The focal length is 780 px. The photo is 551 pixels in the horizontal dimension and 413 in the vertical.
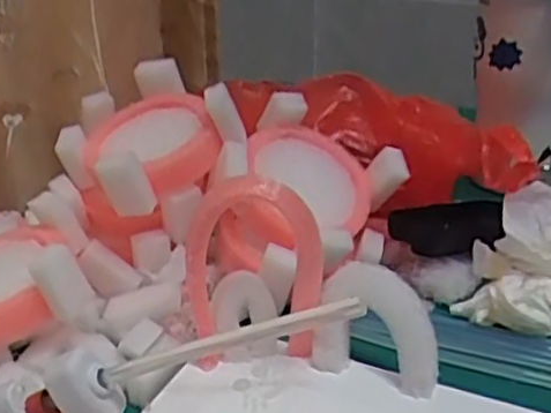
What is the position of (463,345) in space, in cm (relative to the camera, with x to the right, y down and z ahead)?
(12.3, 9.1, 51.7)

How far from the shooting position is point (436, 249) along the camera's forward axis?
1.900 ft

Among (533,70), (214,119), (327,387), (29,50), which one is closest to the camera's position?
(327,387)

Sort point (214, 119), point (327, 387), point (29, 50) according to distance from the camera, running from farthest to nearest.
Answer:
point (29, 50) > point (214, 119) > point (327, 387)

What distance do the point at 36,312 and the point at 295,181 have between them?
0.650 ft

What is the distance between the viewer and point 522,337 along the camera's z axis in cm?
52.2

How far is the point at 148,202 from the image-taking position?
1.696 ft

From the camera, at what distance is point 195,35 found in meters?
0.94

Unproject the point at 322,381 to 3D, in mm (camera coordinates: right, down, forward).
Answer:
(29, 107, 478)

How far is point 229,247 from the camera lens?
542 mm

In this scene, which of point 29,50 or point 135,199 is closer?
point 135,199

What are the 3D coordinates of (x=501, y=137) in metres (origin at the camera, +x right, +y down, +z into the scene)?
(0.151, -0.046, 0.528)

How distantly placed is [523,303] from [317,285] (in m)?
0.15

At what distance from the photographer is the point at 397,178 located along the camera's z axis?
0.56 m

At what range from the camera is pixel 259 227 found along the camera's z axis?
1.741 feet

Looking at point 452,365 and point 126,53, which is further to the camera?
point 126,53

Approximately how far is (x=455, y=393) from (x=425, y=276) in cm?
11.9

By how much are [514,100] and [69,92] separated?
42.8cm

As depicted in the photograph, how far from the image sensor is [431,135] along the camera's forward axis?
57.3cm

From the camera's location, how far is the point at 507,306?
0.52 metres

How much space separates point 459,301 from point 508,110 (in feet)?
0.86

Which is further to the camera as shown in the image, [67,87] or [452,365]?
[67,87]

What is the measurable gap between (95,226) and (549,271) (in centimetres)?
32.1
